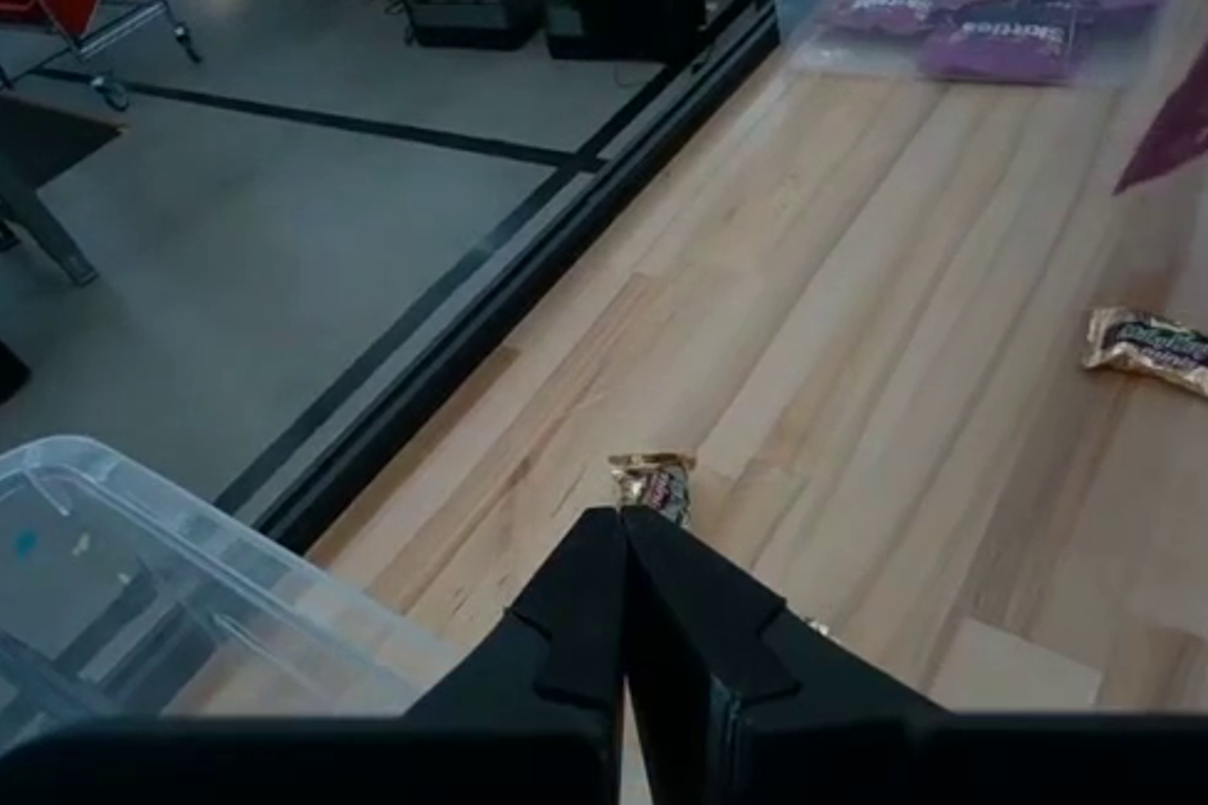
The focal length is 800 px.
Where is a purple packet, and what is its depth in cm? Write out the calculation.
Pixel: (882, 6)
Edge pixels: (837, 1), (938, 13)
Size in pixels = √((938 − 837)² + (13 − 1)²) = 102 px
Actual size ≈ 5.9 cm
Distance = focal length × actual size ÷ size in pixels = 800 × 5.9 ÷ 102 = 46.3 cm
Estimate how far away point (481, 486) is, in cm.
37.2
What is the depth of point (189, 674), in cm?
33.8
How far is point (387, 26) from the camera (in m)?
3.222
